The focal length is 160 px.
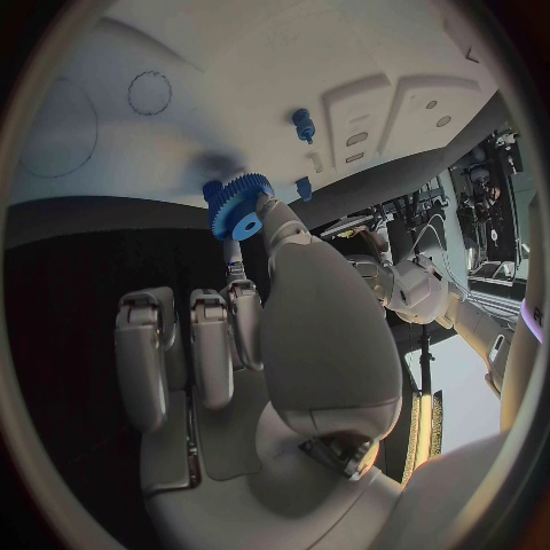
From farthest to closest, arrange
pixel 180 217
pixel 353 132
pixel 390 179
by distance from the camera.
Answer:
pixel 390 179 → pixel 180 217 → pixel 353 132

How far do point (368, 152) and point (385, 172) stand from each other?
5.44 inches

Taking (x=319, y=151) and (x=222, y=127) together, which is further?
(x=319, y=151)

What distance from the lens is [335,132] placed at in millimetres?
107

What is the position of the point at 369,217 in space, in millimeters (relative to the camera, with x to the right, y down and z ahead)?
(955, -450, 1280)

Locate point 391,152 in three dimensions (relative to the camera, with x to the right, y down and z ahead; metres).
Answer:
(0.171, -0.139, 0.154)

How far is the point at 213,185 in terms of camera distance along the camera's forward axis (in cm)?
13.7

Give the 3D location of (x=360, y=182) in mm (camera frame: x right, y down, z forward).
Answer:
(181, -150, 261)

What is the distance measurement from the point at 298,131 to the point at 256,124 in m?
0.032

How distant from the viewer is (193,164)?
106 millimetres

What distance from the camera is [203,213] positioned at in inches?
8.30

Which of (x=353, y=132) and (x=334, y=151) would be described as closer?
(x=353, y=132)

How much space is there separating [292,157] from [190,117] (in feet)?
0.356

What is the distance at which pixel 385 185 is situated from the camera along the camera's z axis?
29.7 centimetres

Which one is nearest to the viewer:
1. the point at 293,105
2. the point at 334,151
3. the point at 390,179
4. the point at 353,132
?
the point at 293,105

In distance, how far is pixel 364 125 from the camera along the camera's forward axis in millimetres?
99

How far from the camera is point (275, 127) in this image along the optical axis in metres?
0.101

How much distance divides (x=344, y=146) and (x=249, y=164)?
10.0 cm

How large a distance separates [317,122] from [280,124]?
0.034 m

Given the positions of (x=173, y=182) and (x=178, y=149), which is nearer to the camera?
(x=178, y=149)

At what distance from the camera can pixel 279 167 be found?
6.20 inches

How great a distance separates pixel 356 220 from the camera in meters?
1.358

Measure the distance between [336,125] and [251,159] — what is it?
80mm
